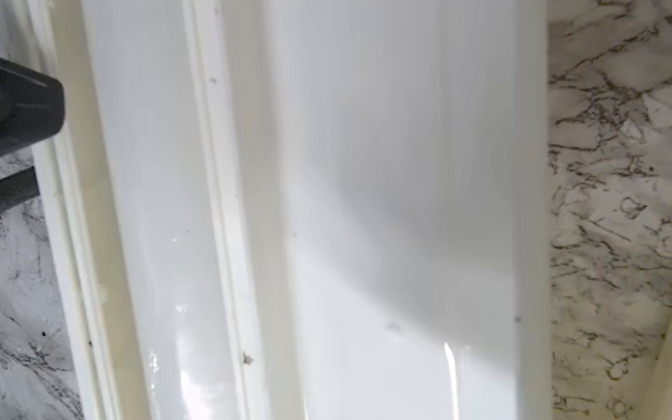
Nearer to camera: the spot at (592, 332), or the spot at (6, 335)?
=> the spot at (592, 332)
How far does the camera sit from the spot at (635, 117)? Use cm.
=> 16.6 cm
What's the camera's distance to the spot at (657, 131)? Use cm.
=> 16.4 cm
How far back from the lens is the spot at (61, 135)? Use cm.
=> 17.2 cm
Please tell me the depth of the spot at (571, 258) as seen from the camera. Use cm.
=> 18.2 cm
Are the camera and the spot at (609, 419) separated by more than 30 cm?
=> no
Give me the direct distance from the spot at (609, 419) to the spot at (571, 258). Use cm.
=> 5.7 cm
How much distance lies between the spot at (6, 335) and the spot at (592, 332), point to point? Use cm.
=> 34.1 cm
